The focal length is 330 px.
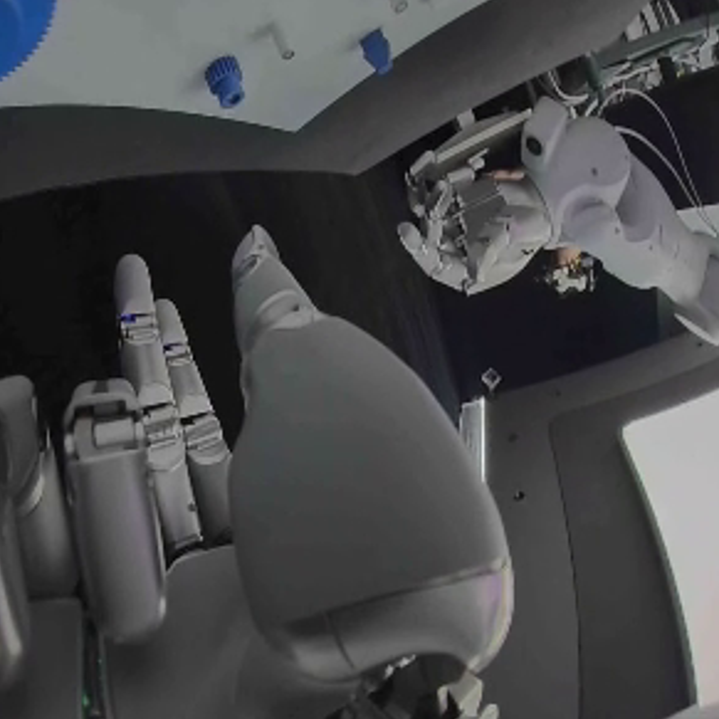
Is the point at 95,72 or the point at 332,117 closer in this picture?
the point at 95,72

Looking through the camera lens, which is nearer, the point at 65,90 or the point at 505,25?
the point at 65,90

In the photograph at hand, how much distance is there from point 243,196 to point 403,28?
62.1 centimetres

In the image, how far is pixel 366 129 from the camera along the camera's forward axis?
0.45 meters

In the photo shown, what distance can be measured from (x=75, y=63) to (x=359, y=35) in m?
0.20

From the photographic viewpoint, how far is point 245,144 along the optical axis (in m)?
0.30

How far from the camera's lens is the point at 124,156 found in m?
0.18

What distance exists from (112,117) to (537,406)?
335.6 centimetres

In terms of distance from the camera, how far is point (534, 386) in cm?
321.4

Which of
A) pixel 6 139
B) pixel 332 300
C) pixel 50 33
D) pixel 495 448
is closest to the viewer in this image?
pixel 50 33

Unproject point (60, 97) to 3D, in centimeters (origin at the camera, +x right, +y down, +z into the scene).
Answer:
(-13.6, -10.5, 9.5)

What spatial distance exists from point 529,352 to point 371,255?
2.28 m

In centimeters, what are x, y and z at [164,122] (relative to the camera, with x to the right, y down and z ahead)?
(-12.7, -13.4, 17.9)

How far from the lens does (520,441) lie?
8.671 ft

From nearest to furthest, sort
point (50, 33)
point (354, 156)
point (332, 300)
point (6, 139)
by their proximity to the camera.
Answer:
point (50, 33) → point (6, 139) → point (354, 156) → point (332, 300)

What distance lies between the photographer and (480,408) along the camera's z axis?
10.887ft

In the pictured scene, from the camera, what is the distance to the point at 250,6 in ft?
0.42

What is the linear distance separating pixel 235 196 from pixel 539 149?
0.65m

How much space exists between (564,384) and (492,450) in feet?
3.41

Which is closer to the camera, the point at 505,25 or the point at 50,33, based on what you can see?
the point at 50,33

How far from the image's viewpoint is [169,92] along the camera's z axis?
15.1 cm

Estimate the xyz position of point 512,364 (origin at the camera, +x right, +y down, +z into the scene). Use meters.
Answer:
(1.530, 0.045, 3.220)

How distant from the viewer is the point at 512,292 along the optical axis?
301.2 centimetres
